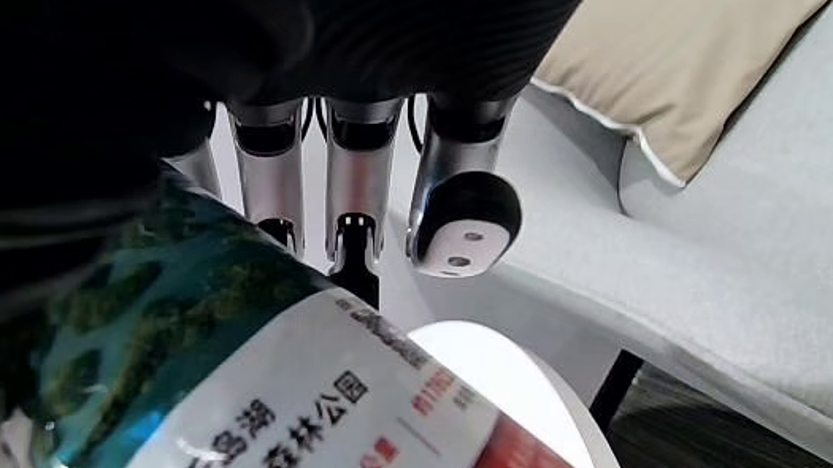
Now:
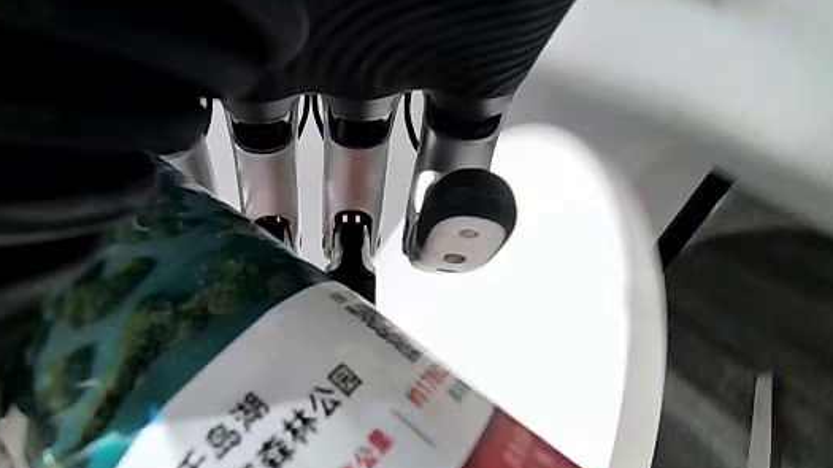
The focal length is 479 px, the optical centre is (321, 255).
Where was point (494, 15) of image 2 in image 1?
on the gripper
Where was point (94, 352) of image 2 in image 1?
moved
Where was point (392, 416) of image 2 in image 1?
moved
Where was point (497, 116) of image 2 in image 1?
on the gripper
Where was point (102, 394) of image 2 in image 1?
moved
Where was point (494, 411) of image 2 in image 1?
on the gripper
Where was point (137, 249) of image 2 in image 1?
moved
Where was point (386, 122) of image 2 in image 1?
on the gripper
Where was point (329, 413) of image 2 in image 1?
moved
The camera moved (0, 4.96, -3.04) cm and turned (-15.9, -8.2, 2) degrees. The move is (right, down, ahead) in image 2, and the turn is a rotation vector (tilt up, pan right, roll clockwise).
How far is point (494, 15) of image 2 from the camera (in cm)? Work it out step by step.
Match in image 1: it moves with the camera, so can't triangulate
Depth by eye ≈ 6.3 cm
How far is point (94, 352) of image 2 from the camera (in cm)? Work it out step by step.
Match in image 1: it moved, so can't triangulate
Depth by eye ≈ 6.8 cm
